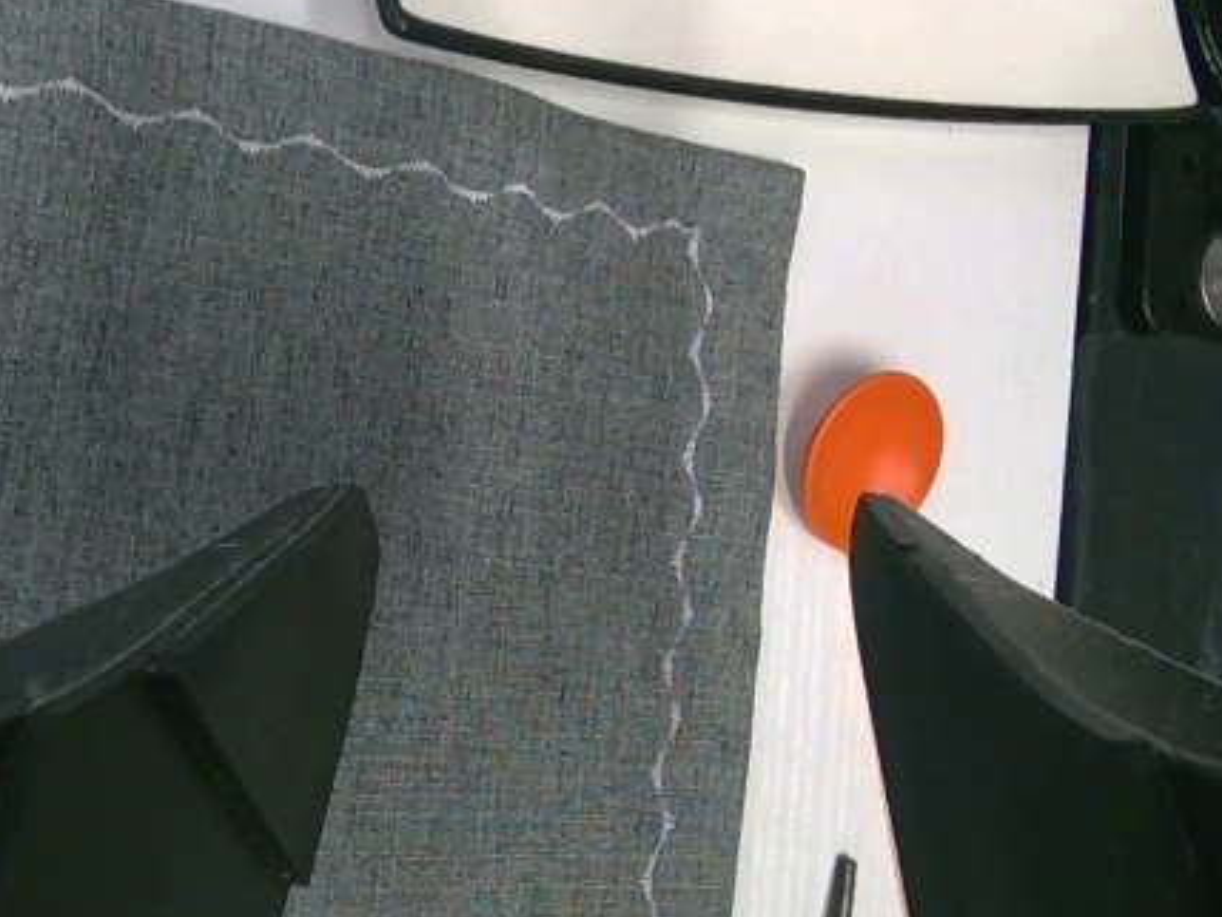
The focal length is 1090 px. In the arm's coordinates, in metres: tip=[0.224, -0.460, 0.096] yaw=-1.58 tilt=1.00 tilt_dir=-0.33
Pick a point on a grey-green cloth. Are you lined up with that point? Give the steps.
Grey-green cloth: pixel (95, 269)
Where the gripper would land if lowered straight down: (451, 486)
Error right in the picture ≈ -0.067 m
Error up in the picture ≈ 0.039 m
Picture right, in the arm's axes = (cos(yaw), sin(yaw)) = (cos(-1.58), sin(-1.58)) = (-0.009, -1.000)
Picture up, in the arm's axes = (-sin(yaw), cos(yaw)) = (1.000, -0.009)
Move = error right × picture right + error up × picture up = -0.067 × (-0.009, -1.000) + 0.039 × (1.000, -0.009) = (0.040, 0.067) m
Target = tip + move = (0.224, -0.460) + (0.040, 0.067) = (0.264, -0.393) m
Length of the move = √(0.040² + 0.067²) = 0.078 m
Lined up (within 0.02 m)? 0.078 ≥ 0.02, so no
